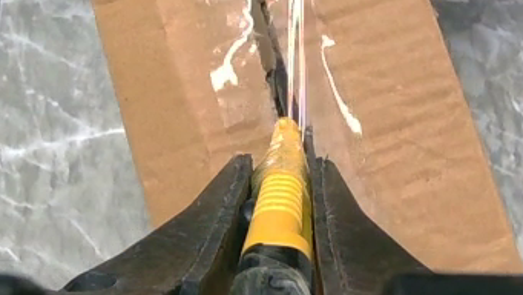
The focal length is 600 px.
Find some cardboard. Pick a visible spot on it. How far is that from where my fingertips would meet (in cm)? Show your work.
Where the fingertips would meet: pixel (281, 173), depth ~ 14.9 cm
Cardboard: pixel (187, 2), depth ~ 20.3 cm
Ahead = object depth - fingertip depth = 20.3 - 14.9 = 5.4 cm
Right of the fingertips ~ -3.3 cm
Down from the fingertips ~ -5.1 cm
Distance = sqrt(ahead**2 + right**2 + down**2) = sqrt(5.4**2 + (-3.3)**2 + (-5.1)**2) = 8.1 cm
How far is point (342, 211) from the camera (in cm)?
10.7
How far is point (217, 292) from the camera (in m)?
0.08
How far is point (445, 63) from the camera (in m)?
0.20
